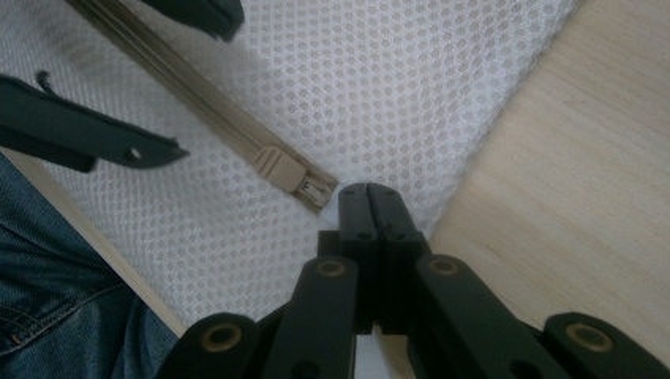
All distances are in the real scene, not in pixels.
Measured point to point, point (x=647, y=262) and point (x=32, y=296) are 297mm apart.
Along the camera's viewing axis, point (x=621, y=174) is 95mm out.
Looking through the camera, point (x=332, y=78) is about 119mm away.
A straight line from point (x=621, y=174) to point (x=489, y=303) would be 72mm long.
